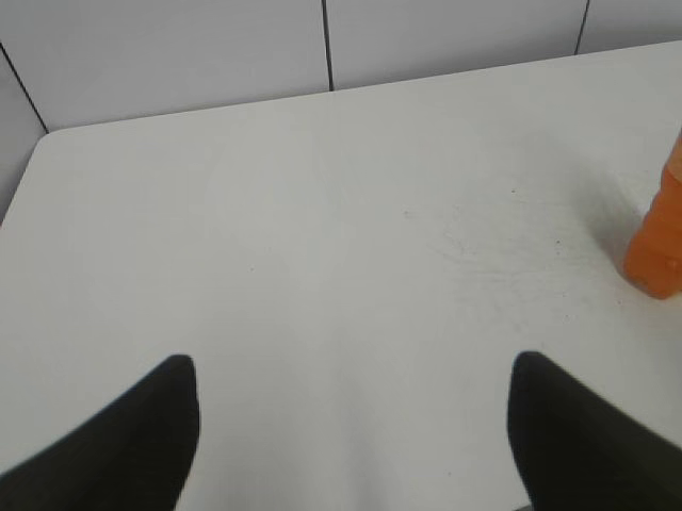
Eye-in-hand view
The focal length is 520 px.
i need the depth for point column 29, row 105
Round it.
The distance between the lens and point column 29, row 105 is 28 inches.
Let me know the depth of point column 333, row 366. Round it.
The estimated depth of point column 333, row 366 from the camera is 17 inches.
Camera-to-point column 671, row 245 range? Round it.
The estimated depth of point column 671, row 245 from the camera is 17 inches.
